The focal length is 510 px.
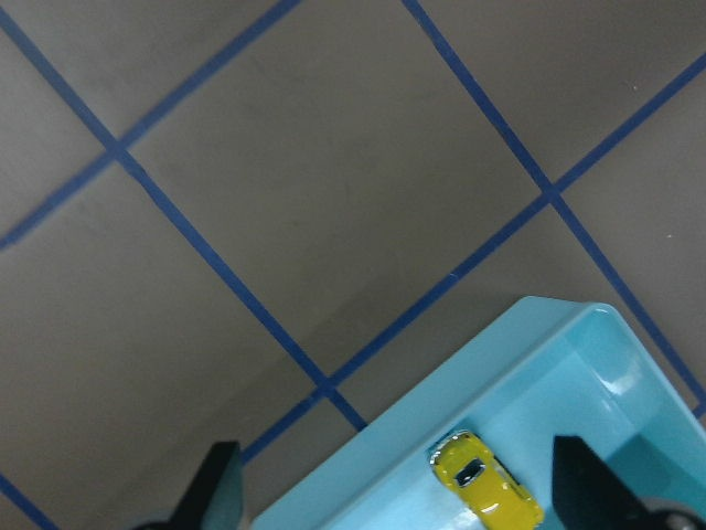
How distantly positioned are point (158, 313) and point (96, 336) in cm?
5.0

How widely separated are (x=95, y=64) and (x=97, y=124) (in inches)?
1.69

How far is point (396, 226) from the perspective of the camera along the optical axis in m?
0.41

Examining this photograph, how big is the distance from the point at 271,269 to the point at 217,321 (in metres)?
0.06

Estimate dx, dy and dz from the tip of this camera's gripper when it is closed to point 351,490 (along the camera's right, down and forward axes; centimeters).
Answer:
(-1.6, 9.3, 18.1)

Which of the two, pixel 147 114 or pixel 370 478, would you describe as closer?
pixel 370 478

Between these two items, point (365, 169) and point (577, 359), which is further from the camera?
point (577, 359)

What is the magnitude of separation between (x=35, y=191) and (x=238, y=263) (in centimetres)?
15.7

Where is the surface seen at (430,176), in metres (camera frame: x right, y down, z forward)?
(0.056, -0.068, 0.404)

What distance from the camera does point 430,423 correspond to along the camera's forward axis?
34.3 centimetres

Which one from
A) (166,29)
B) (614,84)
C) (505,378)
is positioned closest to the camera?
(505,378)

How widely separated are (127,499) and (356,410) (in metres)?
0.20

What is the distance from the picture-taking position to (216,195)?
15.37 inches

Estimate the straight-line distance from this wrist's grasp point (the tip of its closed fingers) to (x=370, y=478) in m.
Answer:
0.19

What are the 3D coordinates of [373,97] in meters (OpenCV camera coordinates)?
(0.011, -0.126, 0.393)

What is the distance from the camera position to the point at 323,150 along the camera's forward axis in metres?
0.39

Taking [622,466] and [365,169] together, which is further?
[622,466]

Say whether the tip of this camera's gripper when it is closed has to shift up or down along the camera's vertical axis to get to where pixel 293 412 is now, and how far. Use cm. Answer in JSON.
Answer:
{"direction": "down", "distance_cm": 6.2}

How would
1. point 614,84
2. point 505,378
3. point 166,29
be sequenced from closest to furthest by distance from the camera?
point 505,378 → point 166,29 → point 614,84

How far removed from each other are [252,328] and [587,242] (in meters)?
0.28

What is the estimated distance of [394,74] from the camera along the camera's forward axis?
0.39 metres

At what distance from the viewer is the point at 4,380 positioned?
391mm

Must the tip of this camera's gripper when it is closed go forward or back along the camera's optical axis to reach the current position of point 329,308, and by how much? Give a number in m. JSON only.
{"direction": "forward", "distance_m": 0.248}

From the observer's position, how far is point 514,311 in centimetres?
40.5

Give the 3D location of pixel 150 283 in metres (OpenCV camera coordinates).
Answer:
(-0.161, 0.017, 0.393)

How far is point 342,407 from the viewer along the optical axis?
0.42 metres

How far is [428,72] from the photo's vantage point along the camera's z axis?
395 mm
